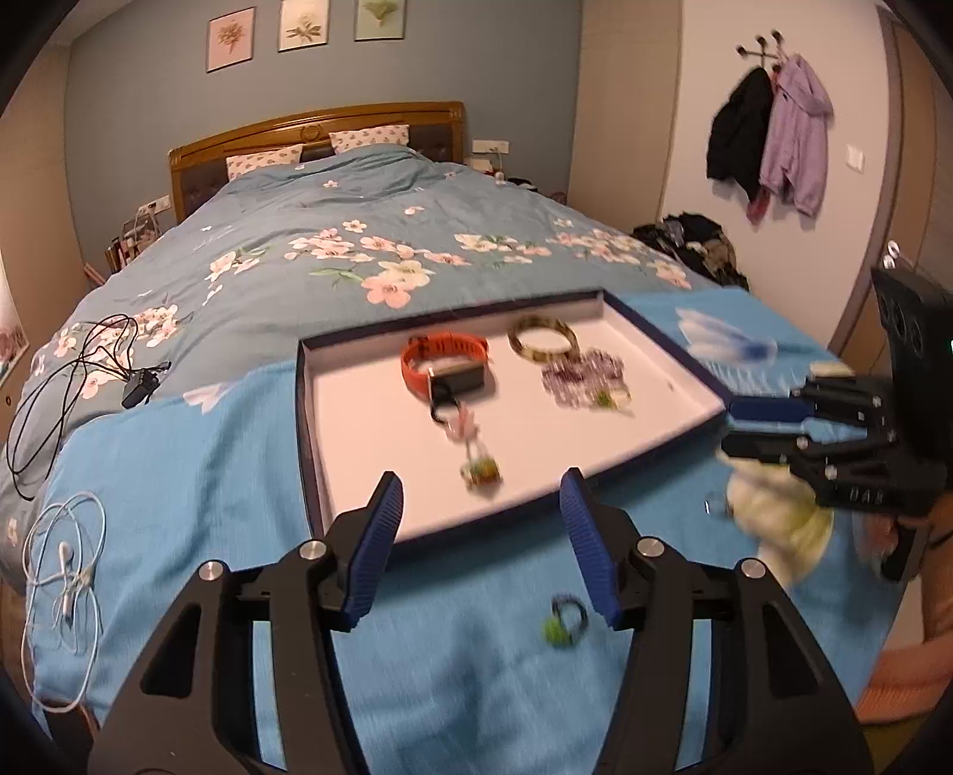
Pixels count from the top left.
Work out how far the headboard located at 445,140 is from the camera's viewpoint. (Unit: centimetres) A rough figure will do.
About 184 centimetres from the camera.
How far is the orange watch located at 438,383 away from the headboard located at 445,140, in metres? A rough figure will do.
Just about 2.16 metres.
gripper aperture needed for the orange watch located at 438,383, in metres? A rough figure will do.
0.06 metres, roughly.
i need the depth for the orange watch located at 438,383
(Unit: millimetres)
I'd say 252 millimetres.
